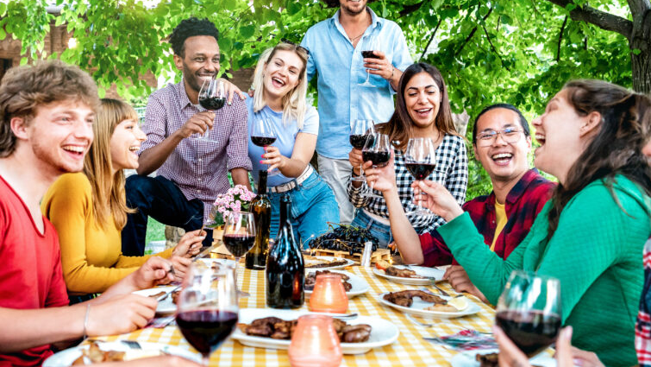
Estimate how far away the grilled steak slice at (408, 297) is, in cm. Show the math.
Opposite edges: (384, 300), (439, 296)
True size ≈ 17.2 cm
Apparent size = √((439 - 384)² + (300 - 296)²) = 55 px
Focal length ≈ 610 px
Distance = focal length · true size / apparent size = 610 · 17.2 / 55 = 190.8 cm
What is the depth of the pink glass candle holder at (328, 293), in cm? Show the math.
Opposite edges: (328, 273), (328, 312)
True size ≈ 11.1 cm
Apparent size = 312 - 273 = 39 px
Distance = focal length · true size / apparent size = 610 · 11.1 / 39 = 173.6 cm
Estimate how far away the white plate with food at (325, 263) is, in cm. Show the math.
Opposite edges: (304, 261), (353, 264)
True size ≈ 21.1 cm
Apparent size = √((353 - 304)² + (264 - 261)²) = 49 px
Distance = focal length · true size / apparent size = 610 · 21.1 / 49 = 262.7 cm
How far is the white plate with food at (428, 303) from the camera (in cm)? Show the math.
Opposite edges: (377, 296), (478, 312)
True size ≈ 31.1 cm
Apparent size = √((478 - 377)² + (312 - 296)²) = 102 px
Distance = focal length · true size / apparent size = 610 · 31.1 / 102 = 186.0 cm
